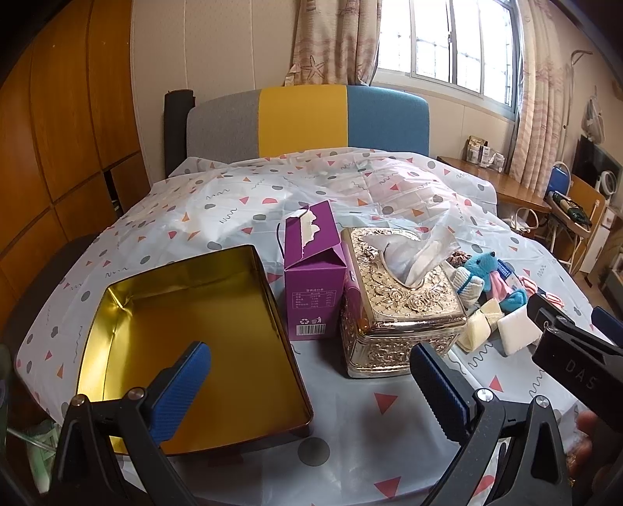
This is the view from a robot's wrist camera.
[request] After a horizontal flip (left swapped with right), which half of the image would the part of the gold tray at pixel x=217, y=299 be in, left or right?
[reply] Right
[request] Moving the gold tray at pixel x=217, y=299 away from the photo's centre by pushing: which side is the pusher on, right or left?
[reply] Right
